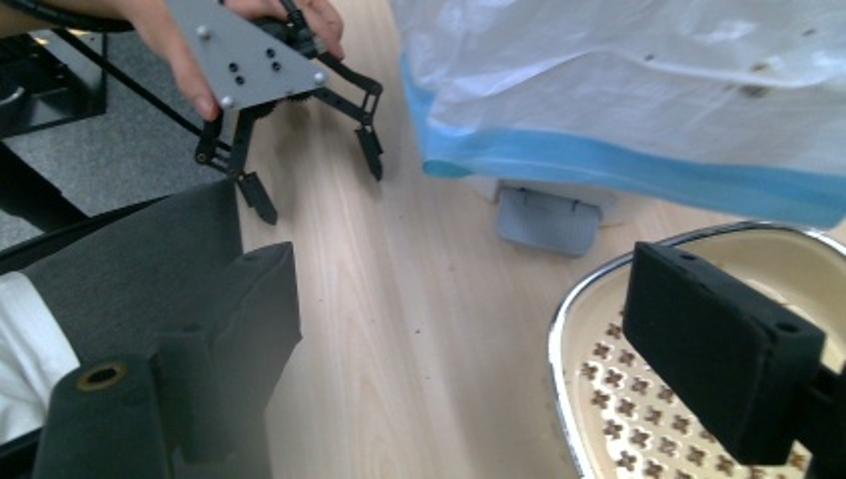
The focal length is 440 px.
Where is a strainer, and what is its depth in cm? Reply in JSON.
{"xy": [635, 436], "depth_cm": 18.4}
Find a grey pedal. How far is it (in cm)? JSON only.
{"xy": [545, 222], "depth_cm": 29.7}
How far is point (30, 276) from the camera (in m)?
0.392
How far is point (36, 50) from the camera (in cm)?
115.2
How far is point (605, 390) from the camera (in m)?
0.191
